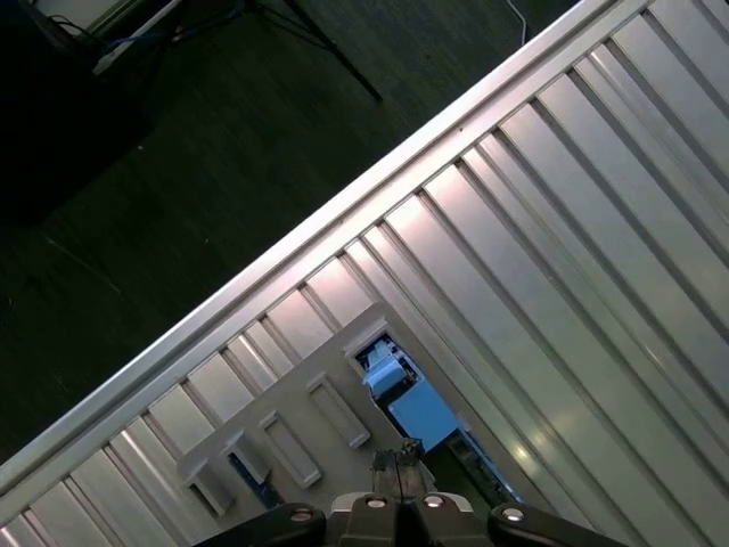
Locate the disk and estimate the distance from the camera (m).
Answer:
[403, 400], 0.197 m

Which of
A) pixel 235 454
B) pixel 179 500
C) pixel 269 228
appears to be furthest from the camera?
pixel 269 228

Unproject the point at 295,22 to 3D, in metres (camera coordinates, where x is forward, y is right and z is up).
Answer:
(1.113, -0.172, 0.638)

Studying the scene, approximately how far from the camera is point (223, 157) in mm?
1134

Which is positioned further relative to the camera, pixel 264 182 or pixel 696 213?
pixel 264 182

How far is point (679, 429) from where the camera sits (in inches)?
13.85

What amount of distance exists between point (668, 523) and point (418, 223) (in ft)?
1.003

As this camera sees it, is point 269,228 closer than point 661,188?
No

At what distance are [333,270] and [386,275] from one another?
0.138ft

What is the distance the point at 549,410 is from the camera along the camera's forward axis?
0.350m

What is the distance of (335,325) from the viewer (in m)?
0.354

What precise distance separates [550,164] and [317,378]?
247mm

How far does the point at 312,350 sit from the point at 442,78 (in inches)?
39.58

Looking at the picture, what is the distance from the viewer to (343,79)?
3.755ft

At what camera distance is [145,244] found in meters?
1.124

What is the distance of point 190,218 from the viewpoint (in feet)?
3.693

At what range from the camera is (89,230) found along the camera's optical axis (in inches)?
44.39

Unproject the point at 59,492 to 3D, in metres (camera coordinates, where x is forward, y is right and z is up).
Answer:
(0.344, -0.235, -0.165)
